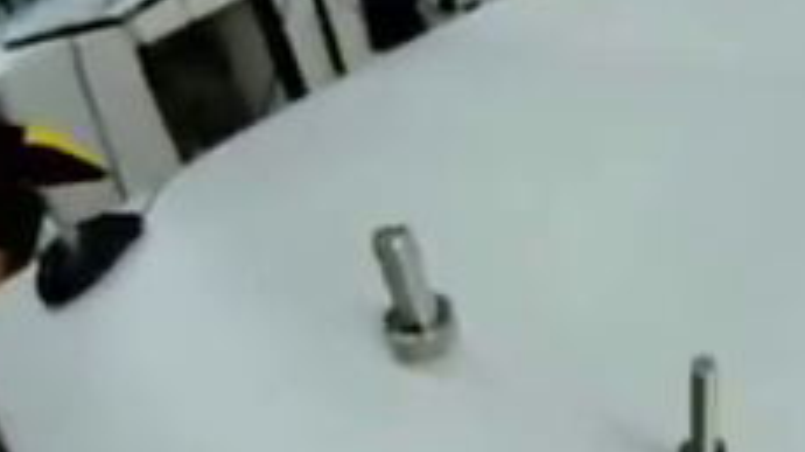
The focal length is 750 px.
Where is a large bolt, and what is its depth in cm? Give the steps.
Pixel: (418, 320)
Edge pixels: (406, 230), (423, 359)
Size in the image = sqrt((423 - 406)**2 + (359 - 230)**2) = 130 px
Physical size ~ 6.4 cm
Depth = focal length * physical size / size in the image = 750 * 6.4 / 130 = 36.9 cm
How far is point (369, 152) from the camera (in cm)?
57.9
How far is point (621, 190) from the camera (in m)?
0.43
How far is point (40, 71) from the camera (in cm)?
183.3
